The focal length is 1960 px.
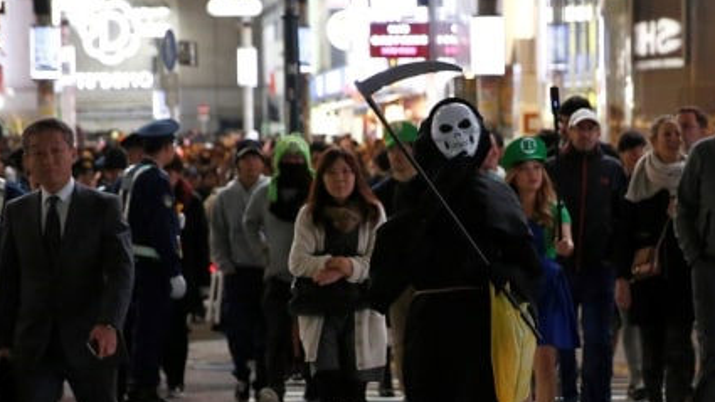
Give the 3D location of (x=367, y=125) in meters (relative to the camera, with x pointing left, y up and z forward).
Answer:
(-0.32, 2.38, 61.60)

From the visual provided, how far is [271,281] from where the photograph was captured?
14.5 metres

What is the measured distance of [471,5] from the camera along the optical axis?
51.5 metres

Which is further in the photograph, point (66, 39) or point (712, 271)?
point (66, 39)

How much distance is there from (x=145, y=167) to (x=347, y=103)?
63412mm

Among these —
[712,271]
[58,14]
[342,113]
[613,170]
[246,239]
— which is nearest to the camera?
[712,271]

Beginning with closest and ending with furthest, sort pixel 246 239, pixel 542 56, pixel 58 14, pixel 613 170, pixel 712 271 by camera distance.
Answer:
1. pixel 712 271
2. pixel 613 170
3. pixel 246 239
4. pixel 542 56
5. pixel 58 14

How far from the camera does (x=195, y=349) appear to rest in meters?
20.8

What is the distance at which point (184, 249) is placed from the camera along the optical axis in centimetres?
1630

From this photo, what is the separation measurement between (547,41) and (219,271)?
93.5 feet

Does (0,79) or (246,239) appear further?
(0,79)

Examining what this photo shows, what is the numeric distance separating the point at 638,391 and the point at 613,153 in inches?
77.9

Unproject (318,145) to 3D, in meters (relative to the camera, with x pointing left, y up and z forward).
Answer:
(0.45, 0.64, 22.69)

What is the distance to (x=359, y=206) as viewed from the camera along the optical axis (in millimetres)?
11314

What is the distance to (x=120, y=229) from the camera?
9.04m

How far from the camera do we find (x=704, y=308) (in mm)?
11098

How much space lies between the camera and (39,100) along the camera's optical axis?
180 feet

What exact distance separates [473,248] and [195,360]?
11294 millimetres

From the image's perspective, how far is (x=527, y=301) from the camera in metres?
8.70

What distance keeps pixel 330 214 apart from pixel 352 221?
0.45ft

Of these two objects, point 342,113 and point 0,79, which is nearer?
point 0,79

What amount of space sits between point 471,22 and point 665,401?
78.4ft

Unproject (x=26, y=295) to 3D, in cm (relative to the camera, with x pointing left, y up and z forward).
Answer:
(152, -43, 901)
